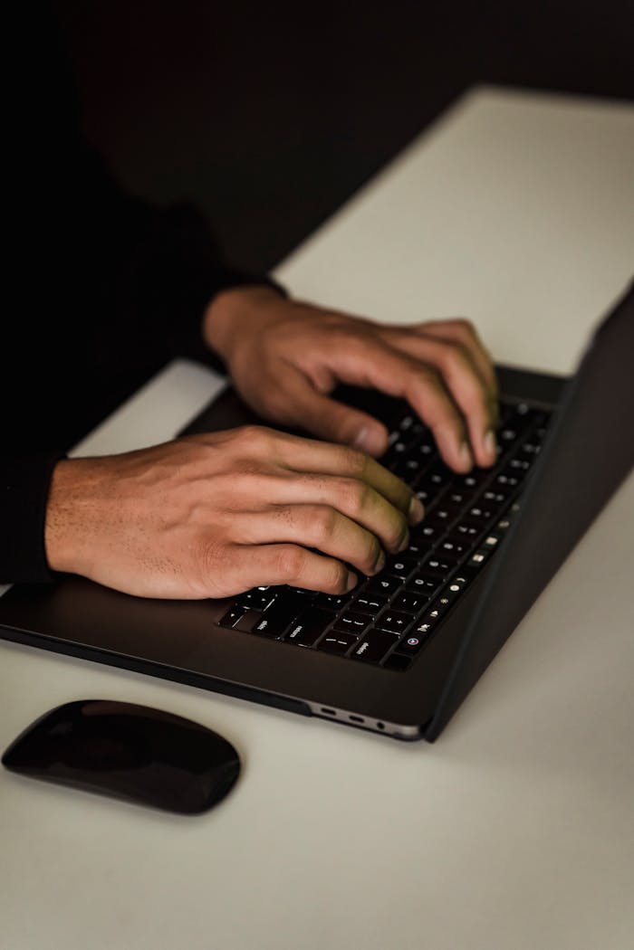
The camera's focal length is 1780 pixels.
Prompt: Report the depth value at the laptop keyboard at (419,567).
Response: 42.4 in

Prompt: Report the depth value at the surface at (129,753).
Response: 38.0 in

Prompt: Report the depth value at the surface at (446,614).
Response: 40.8 in

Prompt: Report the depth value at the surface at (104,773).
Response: 37.7 in

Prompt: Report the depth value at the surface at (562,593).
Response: 42.7 in

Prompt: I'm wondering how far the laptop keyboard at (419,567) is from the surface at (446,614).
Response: 2.0 in

